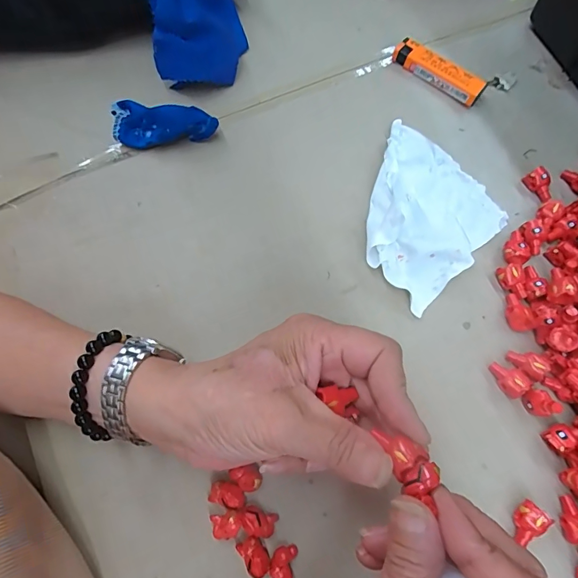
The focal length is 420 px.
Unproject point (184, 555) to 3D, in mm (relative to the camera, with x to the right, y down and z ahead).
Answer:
(-62, 156, 244)

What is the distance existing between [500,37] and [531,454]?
1.175ft

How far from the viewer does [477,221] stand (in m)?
0.314

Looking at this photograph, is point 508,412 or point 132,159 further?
point 132,159

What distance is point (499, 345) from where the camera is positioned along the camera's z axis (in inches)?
11.28

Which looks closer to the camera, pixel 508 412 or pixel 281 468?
pixel 281 468

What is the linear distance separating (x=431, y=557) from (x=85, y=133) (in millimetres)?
354

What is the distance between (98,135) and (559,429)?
384 mm

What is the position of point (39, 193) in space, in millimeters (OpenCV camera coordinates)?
(-192, -74, 320)

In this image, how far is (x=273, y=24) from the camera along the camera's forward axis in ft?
1.242

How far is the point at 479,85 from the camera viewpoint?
34.3 cm

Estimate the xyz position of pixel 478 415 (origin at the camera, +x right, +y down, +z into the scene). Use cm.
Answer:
(12.4, 8.3, 27.3)

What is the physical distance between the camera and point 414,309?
0.287 meters

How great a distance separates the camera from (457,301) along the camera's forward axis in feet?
0.966

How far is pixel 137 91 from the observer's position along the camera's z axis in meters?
0.343

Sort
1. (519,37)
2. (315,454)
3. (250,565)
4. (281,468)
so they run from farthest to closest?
(519,37), (250,565), (281,468), (315,454)

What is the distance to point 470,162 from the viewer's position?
33.5 centimetres

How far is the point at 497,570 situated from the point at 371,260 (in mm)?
185

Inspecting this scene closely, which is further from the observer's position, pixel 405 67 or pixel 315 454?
pixel 405 67

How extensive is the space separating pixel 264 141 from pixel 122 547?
29.2cm

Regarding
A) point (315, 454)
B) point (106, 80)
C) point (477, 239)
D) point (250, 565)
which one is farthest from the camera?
point (106, 80)

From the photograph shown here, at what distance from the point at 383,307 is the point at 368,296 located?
0.51 inches

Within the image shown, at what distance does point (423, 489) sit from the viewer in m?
0.168
